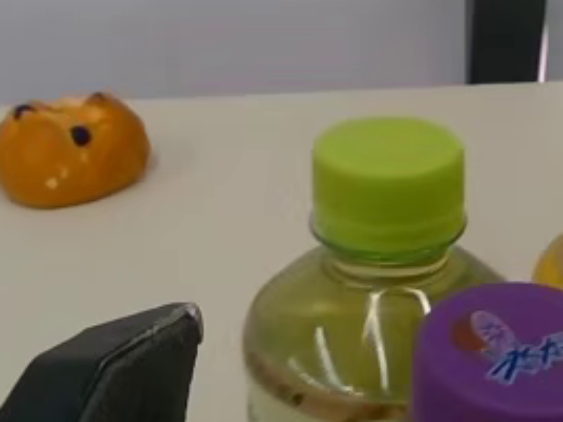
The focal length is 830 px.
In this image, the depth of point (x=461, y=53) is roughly 759 millimetres.
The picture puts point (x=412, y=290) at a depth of 157 millimetres.
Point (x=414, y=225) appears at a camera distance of 147 millimetres.
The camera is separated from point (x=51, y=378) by 77 millimetres.
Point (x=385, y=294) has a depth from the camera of 158 millimetres.
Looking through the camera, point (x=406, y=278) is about 156 millimetres away.
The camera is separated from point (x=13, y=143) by 475 millimetres.
